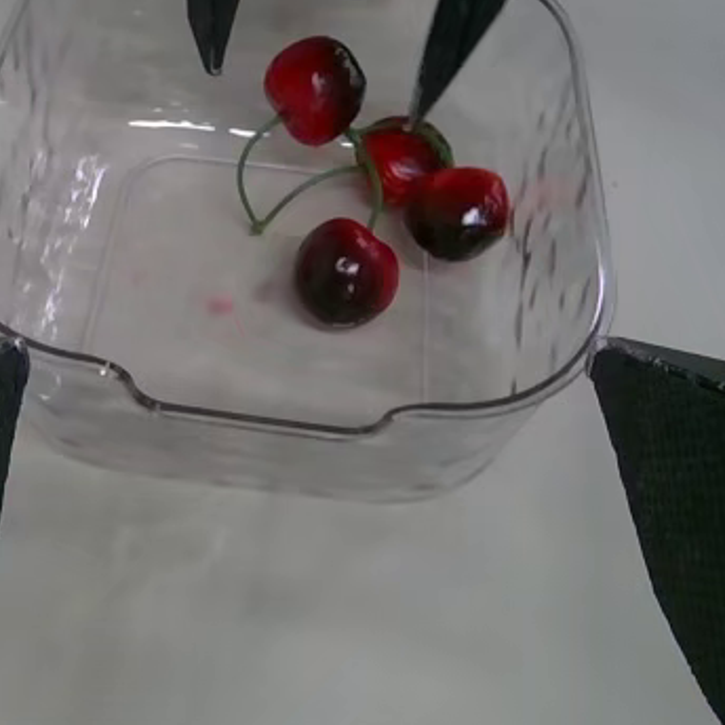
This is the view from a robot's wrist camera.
how wide the cherry at x=346, y=272 is in mm?
I'd say 31 millimeters.
What's the distance from my viewpoint to the green stem at x=258, y=228 in mm?
Around 274 millimeters.
